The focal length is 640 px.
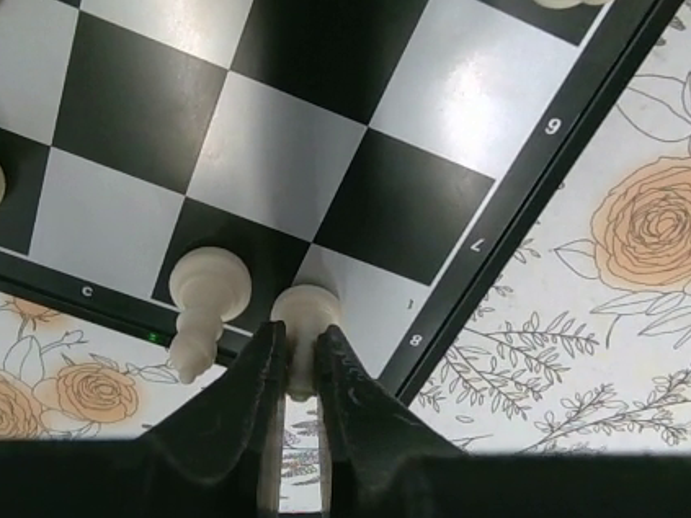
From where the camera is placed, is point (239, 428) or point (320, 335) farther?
point (320, 335)

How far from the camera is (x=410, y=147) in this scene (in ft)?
0.457

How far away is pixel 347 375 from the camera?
10.9 centimetres

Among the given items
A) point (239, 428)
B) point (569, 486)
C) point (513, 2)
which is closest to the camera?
point (569, 486)

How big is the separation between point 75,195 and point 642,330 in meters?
0.159

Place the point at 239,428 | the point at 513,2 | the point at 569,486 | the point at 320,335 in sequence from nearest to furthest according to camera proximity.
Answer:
the point at 569,486, the point at 239,428, the point at 513,2, the point at 320,335

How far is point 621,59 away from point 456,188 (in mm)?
42

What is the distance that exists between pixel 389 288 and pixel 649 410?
0.344ft

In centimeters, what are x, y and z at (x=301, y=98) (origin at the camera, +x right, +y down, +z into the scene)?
(-0.9, -3.4, 13.3)

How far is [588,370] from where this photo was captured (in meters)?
0.196

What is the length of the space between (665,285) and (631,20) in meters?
0.082

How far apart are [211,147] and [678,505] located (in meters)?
0.121

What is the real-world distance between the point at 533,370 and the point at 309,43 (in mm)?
121

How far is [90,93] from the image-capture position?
5.18 inches

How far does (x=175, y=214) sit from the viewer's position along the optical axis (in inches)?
5.80

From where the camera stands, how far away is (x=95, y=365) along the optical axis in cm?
19.3

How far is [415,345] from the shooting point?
16.9 cm

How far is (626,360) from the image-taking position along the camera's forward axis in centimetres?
19.4

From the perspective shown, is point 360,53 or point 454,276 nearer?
point 360,53

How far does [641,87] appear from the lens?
0.493 ft

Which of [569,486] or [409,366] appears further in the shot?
[409,366]

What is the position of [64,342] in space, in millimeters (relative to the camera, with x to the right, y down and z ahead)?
(-85, 25, 188)

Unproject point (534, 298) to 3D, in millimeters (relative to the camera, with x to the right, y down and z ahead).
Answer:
(53, 11, 182)
